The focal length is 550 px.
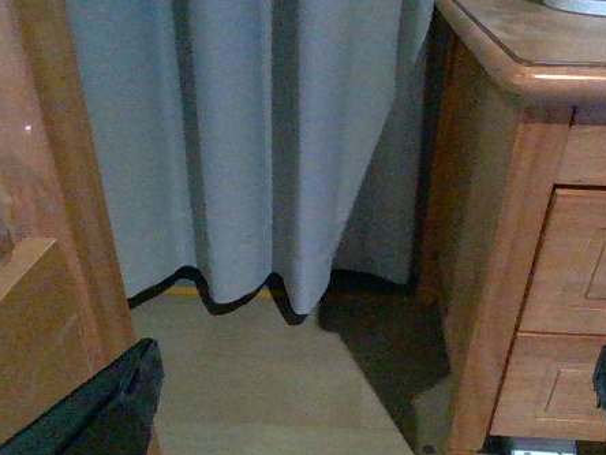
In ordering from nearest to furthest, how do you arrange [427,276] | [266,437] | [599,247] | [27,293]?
[27,293], [599,247], [266,437], [427,276]

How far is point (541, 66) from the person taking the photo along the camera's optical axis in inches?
14.60

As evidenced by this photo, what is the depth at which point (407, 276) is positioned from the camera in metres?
0.931

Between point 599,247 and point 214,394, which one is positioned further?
point 214,394

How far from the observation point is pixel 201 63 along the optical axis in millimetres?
703

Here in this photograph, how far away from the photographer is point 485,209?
0.471m

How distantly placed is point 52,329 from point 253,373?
474 millimetres

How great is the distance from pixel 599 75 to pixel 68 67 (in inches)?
13.97

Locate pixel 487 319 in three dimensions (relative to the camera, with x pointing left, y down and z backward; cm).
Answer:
(-16.3, 8.1, -47.1)

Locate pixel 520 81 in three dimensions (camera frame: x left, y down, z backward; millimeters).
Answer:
(-149, -100, -368)

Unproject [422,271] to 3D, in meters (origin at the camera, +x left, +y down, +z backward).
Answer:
(-0.195, 0.071, -0.879)

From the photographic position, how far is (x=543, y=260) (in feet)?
1.444

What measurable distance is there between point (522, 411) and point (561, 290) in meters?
0.158

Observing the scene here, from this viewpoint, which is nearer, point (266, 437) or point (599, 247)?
point (599, 247)

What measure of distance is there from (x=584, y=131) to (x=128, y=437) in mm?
392

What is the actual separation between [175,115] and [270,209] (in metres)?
0.199

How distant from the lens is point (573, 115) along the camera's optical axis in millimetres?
383

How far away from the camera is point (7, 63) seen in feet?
1.026

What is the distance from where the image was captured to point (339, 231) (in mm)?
889

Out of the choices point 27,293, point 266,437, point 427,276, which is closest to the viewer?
point 27,293

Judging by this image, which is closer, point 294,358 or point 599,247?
point 599,247

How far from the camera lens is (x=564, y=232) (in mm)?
430

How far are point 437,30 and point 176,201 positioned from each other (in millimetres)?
456
